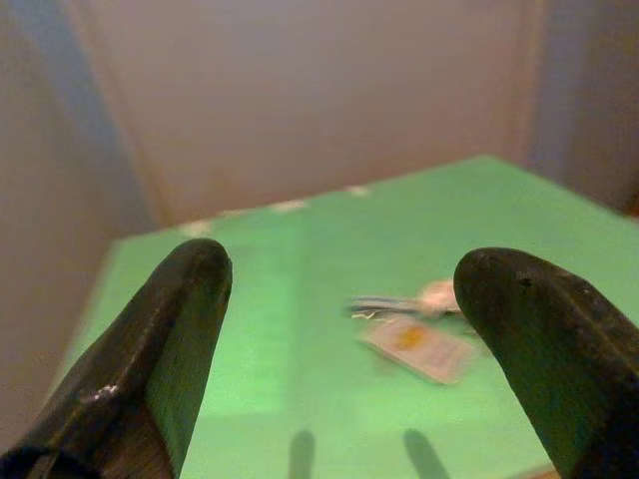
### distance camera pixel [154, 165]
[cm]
95.2

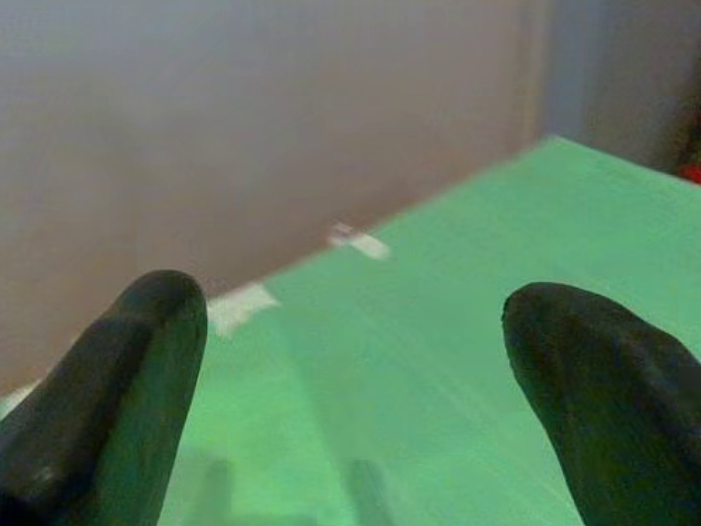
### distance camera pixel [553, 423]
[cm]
9.0

